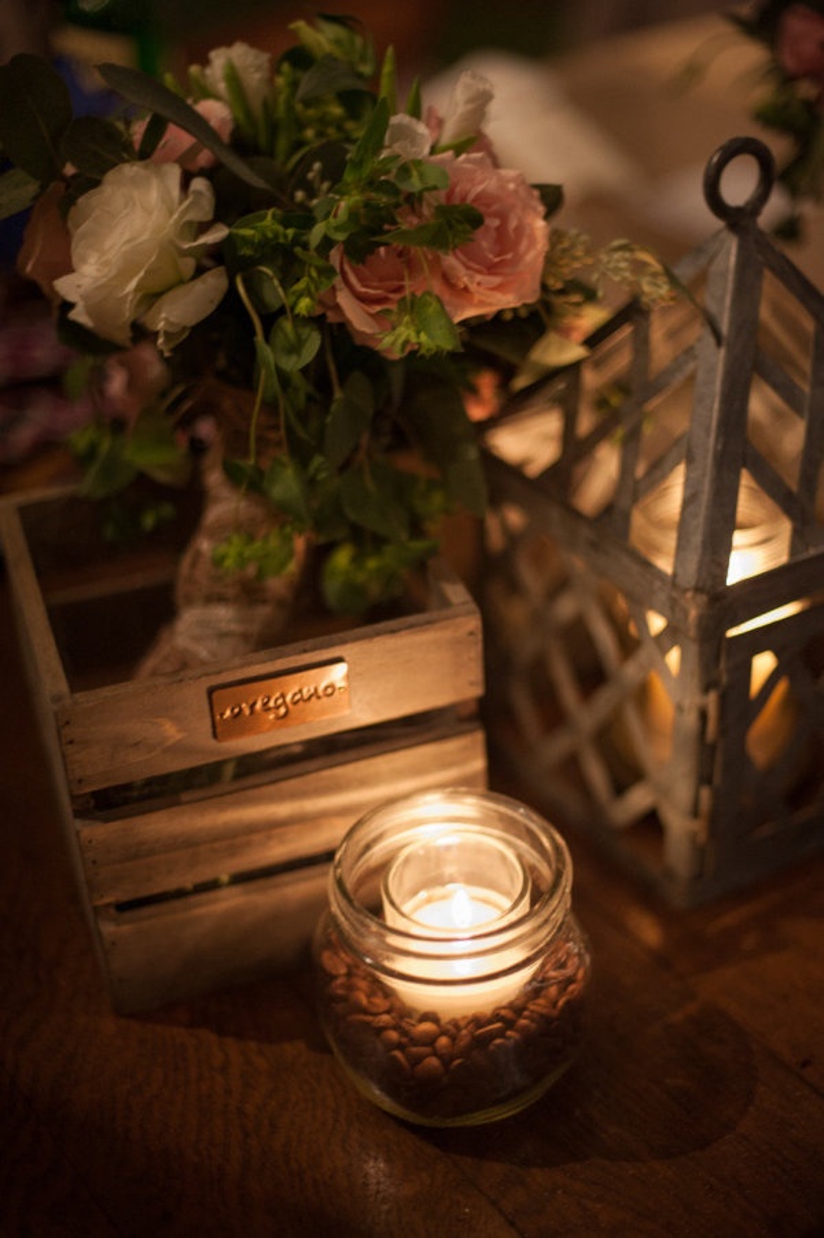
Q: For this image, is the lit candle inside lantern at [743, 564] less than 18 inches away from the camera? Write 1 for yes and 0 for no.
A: 0
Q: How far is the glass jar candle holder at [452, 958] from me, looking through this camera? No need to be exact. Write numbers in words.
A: Twenty-six inches
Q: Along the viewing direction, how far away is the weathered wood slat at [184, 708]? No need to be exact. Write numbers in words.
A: Twenty-eight inches
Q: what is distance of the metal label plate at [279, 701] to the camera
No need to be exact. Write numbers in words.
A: Twenty-eight inches
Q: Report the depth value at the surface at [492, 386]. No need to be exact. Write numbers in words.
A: Thirty-one inches
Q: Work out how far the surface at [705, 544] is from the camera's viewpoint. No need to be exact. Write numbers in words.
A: Twenty-eight inches
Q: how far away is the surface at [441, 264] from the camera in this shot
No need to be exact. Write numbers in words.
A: Twenty-six inches
